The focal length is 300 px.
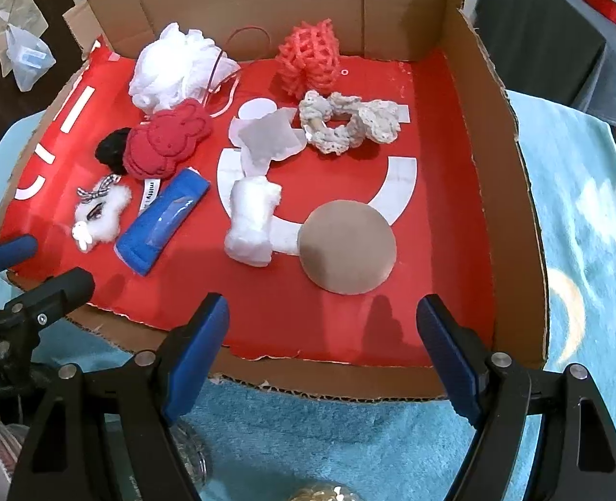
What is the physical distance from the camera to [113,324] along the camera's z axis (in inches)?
5.48

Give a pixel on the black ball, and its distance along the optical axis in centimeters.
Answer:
(113, 149), 18.5 centimeters

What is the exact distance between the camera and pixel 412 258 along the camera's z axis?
0.529ft

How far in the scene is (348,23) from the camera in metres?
0.197

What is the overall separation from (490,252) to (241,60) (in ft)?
0.906

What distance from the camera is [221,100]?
223mm

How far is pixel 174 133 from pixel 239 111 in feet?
0.202

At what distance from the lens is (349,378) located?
0.121 meters

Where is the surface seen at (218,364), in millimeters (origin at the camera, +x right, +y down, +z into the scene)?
(-40, 52, 123)

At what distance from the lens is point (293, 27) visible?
0.191 metres

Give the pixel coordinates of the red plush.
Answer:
(167, 144)

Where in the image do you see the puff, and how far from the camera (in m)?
(348, 247), 0.157 m

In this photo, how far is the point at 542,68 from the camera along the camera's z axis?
17.00 inches

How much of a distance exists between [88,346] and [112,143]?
0.154 meters

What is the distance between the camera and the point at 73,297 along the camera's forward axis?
11.0 cm

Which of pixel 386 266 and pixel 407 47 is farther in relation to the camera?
pixel 407 47

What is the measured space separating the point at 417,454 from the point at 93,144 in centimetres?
34.7

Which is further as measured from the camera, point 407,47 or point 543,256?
point 407,47

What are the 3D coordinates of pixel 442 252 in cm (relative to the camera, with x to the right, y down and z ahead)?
(7.7, 0.2, 15.8)

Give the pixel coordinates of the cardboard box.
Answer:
(511, 182)
